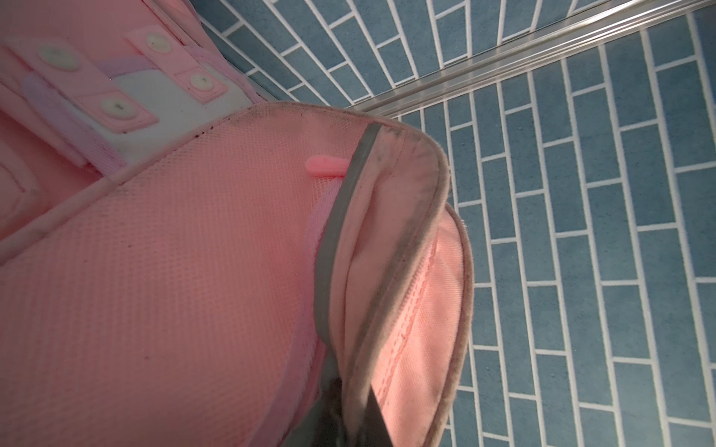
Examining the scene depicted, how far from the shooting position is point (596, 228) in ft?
1.118

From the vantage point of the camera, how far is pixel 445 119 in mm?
430

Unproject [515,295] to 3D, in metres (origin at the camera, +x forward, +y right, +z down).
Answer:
(0.381, 0.251, 0.081)

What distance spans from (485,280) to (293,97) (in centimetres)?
43.6

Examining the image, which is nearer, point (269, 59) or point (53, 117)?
point (53, 117)

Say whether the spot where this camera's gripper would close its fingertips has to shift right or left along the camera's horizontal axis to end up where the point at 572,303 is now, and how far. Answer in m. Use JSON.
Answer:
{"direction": "right", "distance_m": 0.312}

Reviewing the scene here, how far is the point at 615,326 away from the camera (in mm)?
330

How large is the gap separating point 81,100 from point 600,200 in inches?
19.99

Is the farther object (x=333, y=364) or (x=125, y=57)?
(x=125, y=57)

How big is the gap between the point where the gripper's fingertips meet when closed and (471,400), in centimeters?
41.6

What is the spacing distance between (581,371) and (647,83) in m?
0.362

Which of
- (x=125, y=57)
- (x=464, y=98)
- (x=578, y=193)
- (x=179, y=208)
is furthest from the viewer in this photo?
(x=464, y=98)

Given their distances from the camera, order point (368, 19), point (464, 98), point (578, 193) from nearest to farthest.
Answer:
point (368, 19), point (578, 193), point (464, 98)

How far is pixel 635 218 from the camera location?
32.4cm

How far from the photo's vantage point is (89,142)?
93 mm

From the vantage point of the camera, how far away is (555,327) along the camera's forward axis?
0.359 metres

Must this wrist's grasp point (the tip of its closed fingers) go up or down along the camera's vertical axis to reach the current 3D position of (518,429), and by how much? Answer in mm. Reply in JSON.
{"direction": "down", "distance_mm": 218}

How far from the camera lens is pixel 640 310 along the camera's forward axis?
320 millimetres

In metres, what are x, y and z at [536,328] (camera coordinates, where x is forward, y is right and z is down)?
(0.368, 0.275, 0.124)

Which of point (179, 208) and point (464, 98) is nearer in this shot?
point (179, 208)

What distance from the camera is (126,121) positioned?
10.9 centimetres

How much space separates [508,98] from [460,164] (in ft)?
0.369

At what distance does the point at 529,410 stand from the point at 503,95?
17.65 inches

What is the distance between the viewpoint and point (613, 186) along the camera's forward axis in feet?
1.095

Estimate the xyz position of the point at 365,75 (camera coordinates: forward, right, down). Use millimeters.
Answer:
(406, 25, -248)

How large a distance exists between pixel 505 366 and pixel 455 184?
0.278 metres

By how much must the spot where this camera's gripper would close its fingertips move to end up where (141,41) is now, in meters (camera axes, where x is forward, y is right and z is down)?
(0.046, -0.118, -0.155)
